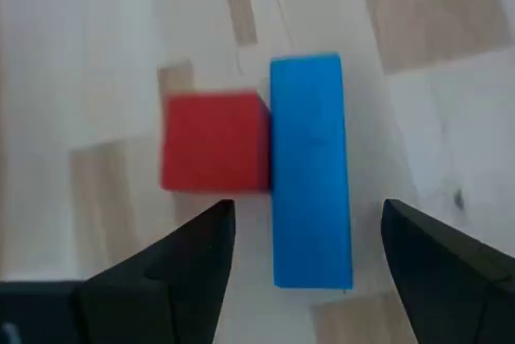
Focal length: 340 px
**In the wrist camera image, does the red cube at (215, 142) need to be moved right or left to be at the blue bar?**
right

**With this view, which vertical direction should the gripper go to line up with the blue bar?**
up

